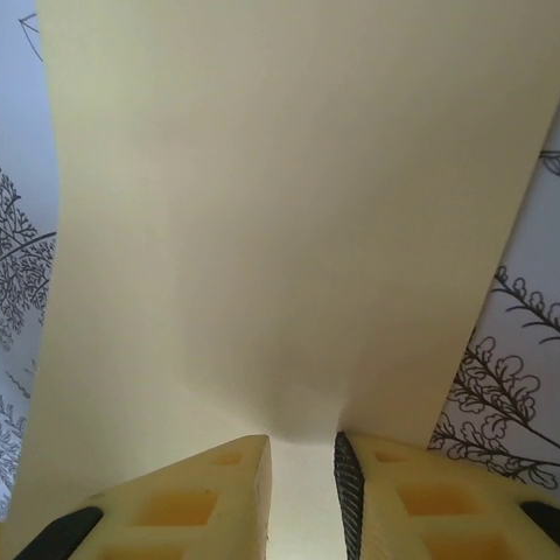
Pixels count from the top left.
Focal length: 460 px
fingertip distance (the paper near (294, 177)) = 6 centimeters.
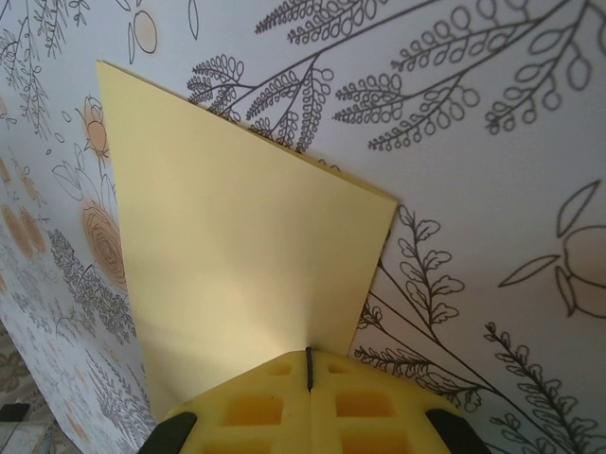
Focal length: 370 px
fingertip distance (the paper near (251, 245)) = 3 centimeters.
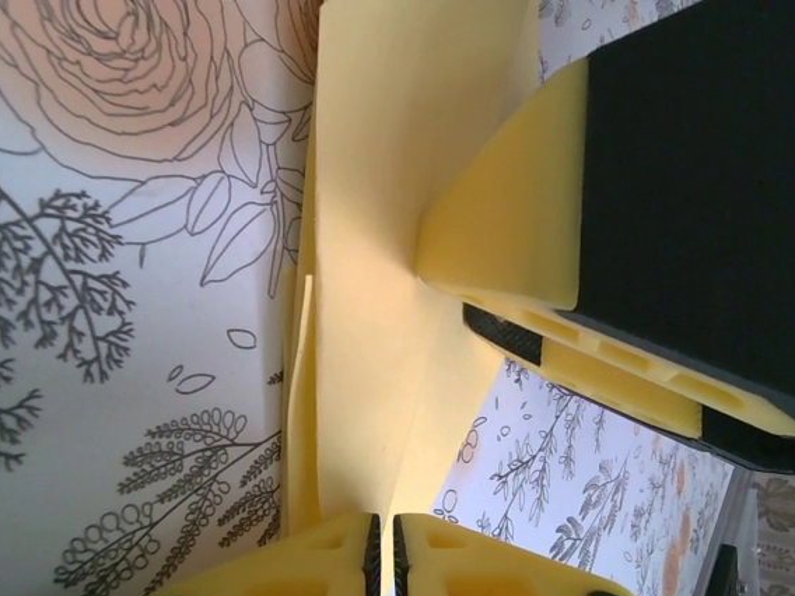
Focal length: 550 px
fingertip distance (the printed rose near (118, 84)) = 8 centimeters.
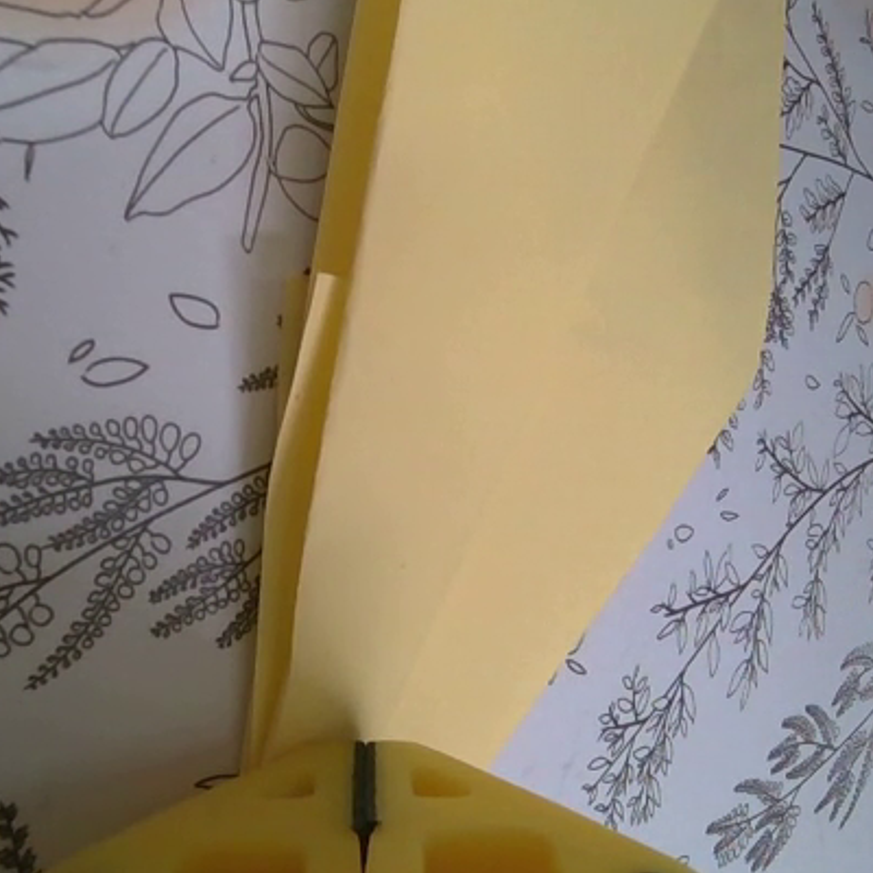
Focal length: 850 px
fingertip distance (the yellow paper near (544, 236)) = 7 centimeters.
